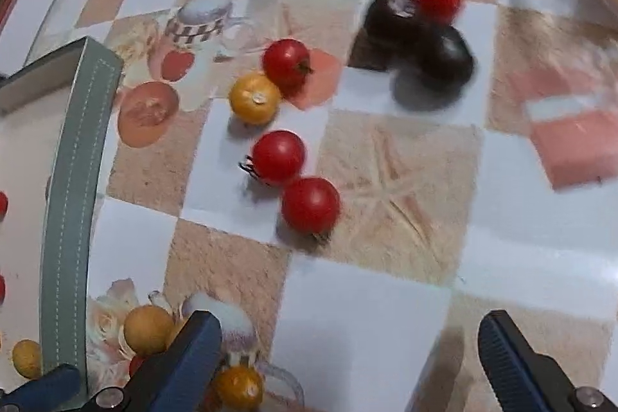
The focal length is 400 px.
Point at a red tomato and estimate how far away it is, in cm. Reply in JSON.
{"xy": [284, 63], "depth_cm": 15.7}
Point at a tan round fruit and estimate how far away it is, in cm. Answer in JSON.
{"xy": [149, 326], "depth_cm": 15.5}
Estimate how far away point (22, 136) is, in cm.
24.5
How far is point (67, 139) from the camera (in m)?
0.18
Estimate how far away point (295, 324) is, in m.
0.15
